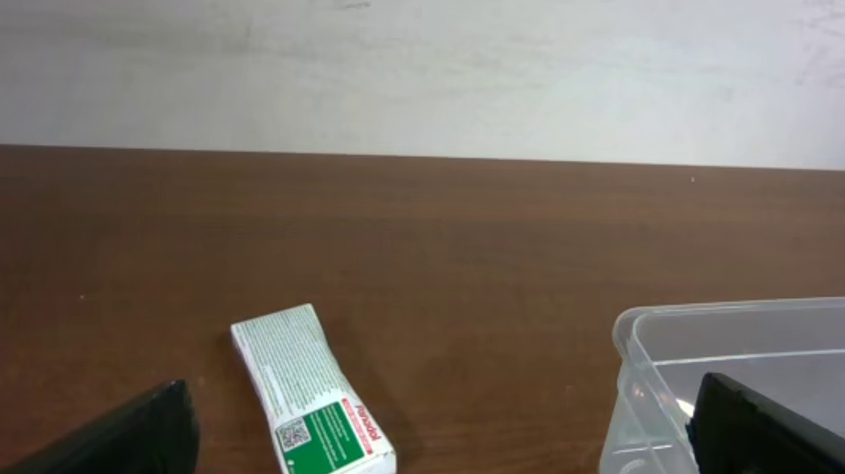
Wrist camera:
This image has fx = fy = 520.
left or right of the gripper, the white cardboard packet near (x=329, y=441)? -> left
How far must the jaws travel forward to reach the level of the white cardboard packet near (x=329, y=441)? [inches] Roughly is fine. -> 4 in
